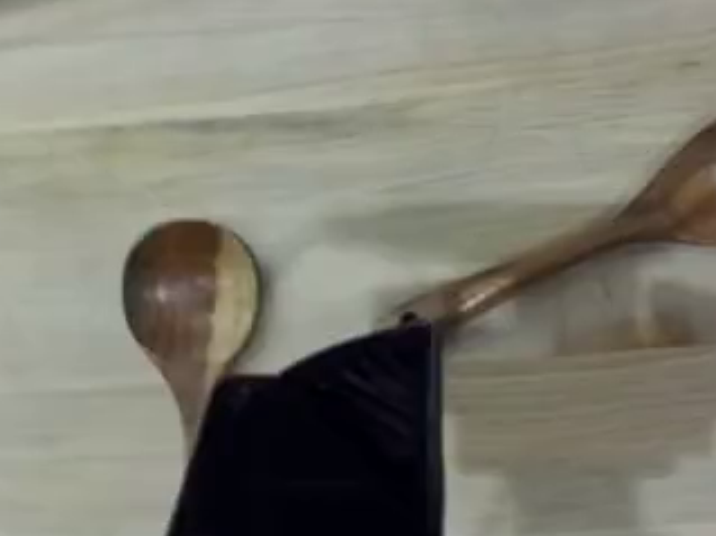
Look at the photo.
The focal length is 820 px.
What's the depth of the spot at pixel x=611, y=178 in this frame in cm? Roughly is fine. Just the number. 42
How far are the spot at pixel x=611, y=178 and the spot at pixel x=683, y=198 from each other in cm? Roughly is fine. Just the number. 4
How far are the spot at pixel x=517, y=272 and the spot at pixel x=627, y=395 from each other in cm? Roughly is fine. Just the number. 9
